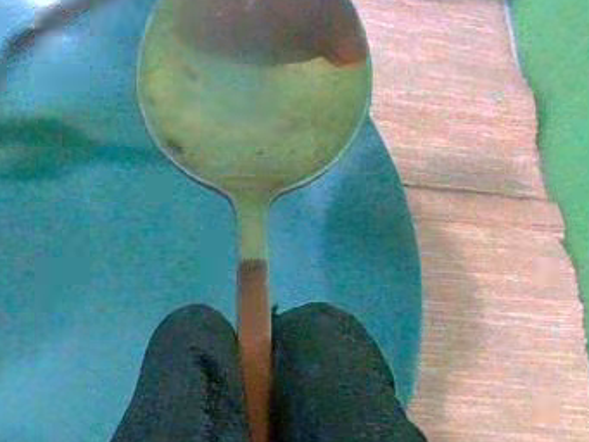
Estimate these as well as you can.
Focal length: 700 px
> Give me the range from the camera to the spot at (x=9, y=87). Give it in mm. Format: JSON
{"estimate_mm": 214}
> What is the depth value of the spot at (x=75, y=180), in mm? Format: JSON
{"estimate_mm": 206}
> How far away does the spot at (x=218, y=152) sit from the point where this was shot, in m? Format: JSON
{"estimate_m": 0.130}
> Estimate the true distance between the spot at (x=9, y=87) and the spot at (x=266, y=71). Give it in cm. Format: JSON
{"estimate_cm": 11.7}
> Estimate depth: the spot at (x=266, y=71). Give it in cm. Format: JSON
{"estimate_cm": 13.3}
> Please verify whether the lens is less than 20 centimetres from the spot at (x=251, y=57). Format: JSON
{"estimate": true}
